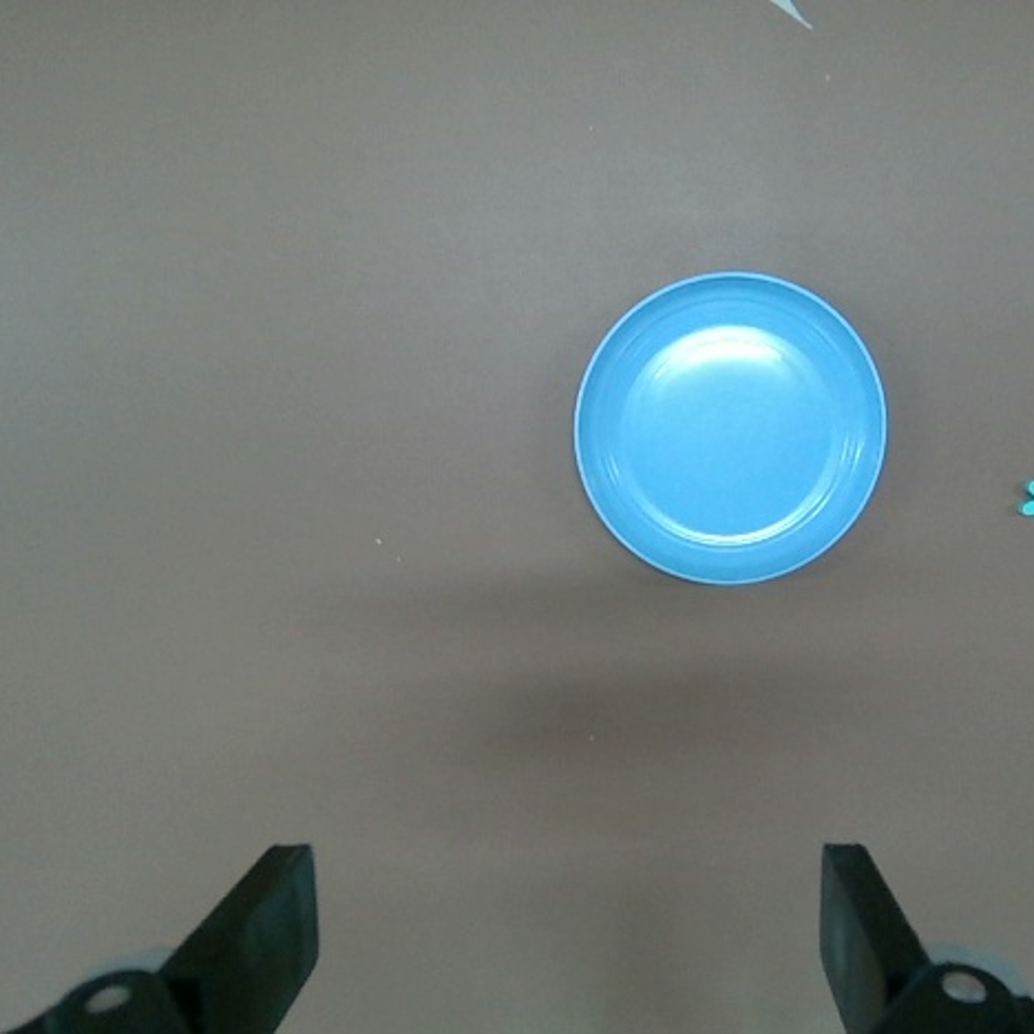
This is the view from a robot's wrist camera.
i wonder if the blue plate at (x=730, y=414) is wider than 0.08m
Yes.
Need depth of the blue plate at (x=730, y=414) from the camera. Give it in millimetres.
About 559mm.
